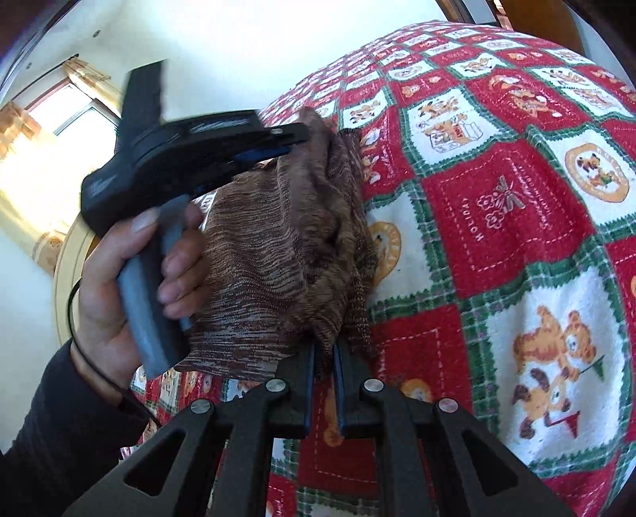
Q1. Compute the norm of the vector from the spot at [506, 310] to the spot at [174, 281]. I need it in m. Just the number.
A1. 0.174

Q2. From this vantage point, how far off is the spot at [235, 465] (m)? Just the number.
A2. 0.042

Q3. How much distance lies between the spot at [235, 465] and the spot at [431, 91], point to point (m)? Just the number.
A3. 0.352

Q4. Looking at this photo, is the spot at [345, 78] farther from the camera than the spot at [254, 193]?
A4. yes

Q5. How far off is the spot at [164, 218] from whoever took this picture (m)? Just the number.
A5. 0.122

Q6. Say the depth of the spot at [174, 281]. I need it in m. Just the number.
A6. 0.125

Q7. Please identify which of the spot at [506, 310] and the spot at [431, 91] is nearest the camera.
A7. spot at [506, 310]

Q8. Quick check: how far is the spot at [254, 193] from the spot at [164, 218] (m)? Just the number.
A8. 0.121

